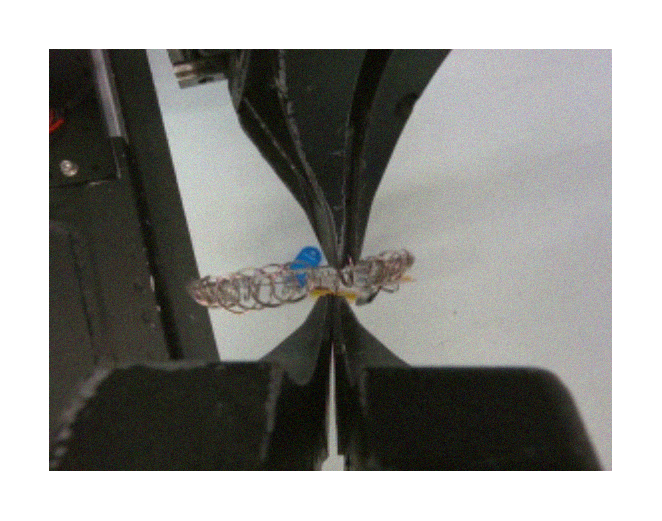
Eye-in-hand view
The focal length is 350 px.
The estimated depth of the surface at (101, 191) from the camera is 323 millimeters.
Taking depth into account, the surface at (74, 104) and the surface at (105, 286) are 178 millimeters apart.
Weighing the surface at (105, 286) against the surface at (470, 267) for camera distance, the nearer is the surface at (105, 286).
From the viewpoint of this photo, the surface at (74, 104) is 325 millimeters away.
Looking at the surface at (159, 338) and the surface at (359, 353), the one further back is the surface at (159, 338).
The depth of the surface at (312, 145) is 101 millimeters.
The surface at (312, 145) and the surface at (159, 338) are 285 millimeters apart.
